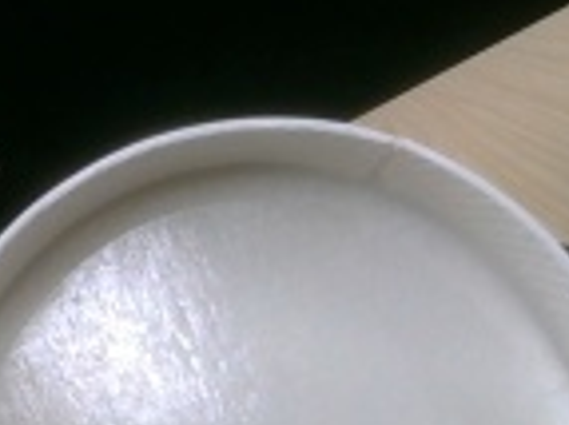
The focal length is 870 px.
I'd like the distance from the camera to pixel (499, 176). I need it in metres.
0.429 metres
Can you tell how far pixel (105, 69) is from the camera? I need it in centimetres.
95.3 centimetres
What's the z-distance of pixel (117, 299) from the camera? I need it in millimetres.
85 millimetres
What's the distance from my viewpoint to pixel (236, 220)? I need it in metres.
0.090 metres
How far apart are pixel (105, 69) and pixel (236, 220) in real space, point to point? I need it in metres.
0.900 metres
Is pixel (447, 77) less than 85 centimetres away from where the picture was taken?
yes
